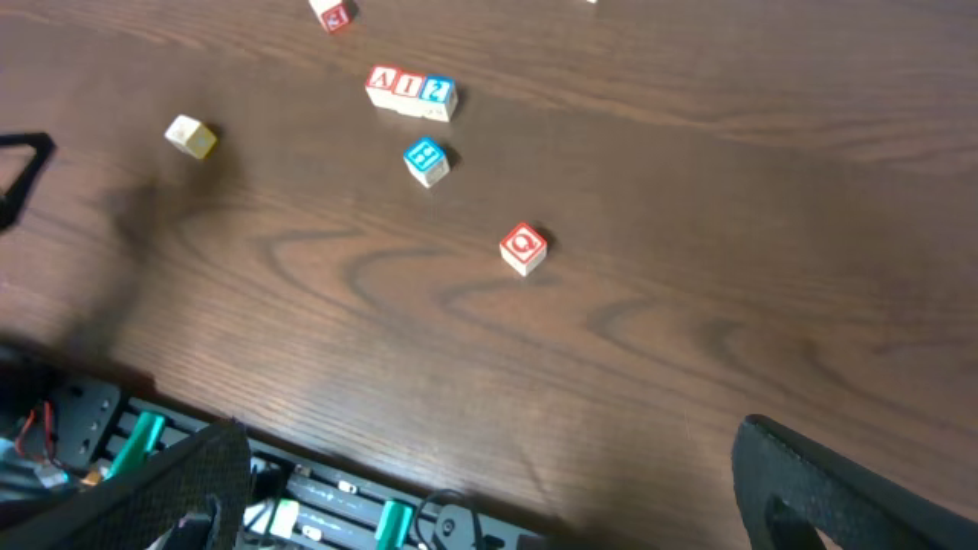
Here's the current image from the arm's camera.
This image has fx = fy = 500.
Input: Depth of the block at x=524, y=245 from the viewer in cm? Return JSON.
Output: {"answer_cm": 43.3}
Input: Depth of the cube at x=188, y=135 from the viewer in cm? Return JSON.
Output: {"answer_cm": 51.6}
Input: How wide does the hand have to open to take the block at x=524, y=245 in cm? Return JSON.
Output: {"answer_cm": 3.8}
